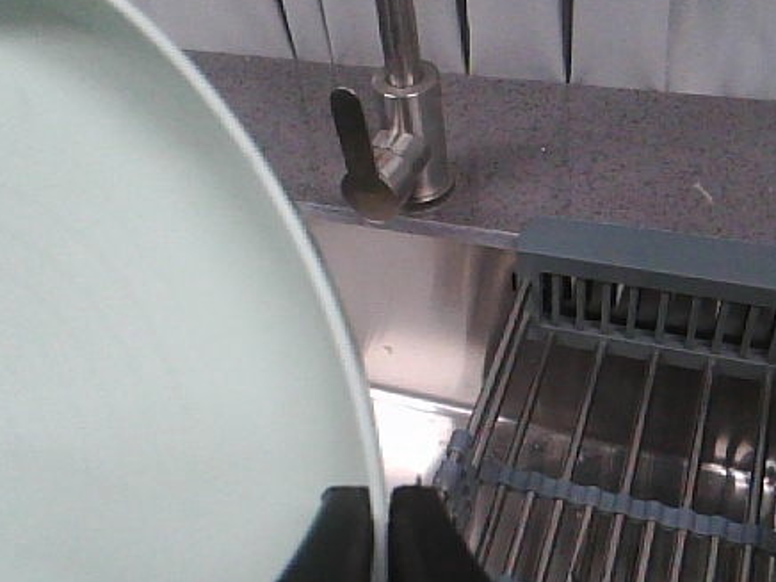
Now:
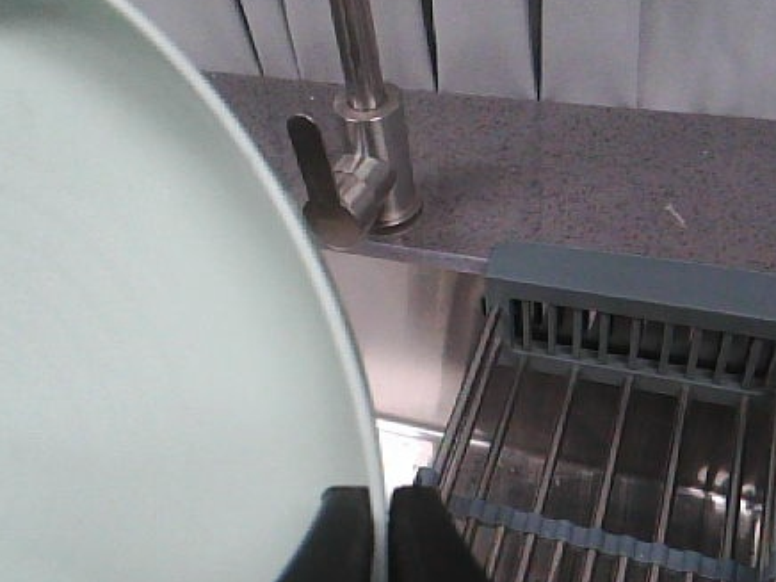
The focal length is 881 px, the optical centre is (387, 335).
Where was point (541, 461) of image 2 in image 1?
[568, 436]
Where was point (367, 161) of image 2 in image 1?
[403, 136]
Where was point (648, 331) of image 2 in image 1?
[676, 305]
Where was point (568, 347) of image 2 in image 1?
[596, 322]
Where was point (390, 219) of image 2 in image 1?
[424, 195]
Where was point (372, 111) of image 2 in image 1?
[410, 87]
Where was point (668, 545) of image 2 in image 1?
[695, 510]
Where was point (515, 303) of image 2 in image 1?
[545, 277]
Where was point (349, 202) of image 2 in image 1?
[387, 175]
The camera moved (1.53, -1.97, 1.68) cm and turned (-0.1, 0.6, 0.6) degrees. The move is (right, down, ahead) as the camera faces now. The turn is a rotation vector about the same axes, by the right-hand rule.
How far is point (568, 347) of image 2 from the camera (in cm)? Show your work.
Match in image 1: (596, 322)
Lens distortion: small
Corrected for the turn = (596, 322) rotated by (0.1, -0.6, -0.6) degrees = (586, 318)
Disparity in y = 318 - 347 = -29 px
Pixels from centre = 318 - 335 = -17 px
Depth = (focal length · move down - pixels from centre · move ahead) / disparity = (881 · (-1.97) - (-17) · 1.68) / (-29) = (-1735.57 - (-28.56)) / (-29) = -1707.01 / (-29) = 58.9 cm
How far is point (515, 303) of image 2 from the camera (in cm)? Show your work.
Match in image 1: (545, 277)
Lens distortion: small
Corrected for the turn = (545, 277) rotated by (0.1, -0.6, -0.6) degrees = (535, 274)
Disparity in y = 274 - 303 = -29 px
Pixels from centre = 274 - 335 = -61 px
Depth = (focal length · move down - pixels from centre · move ahead) / disparity = (881 · (-1.97) - (-61) · 1.68) / (-29) = (-1735.57 - (-102.48)) / (-29) = -1633.09 / (-29) = 56.3 cm
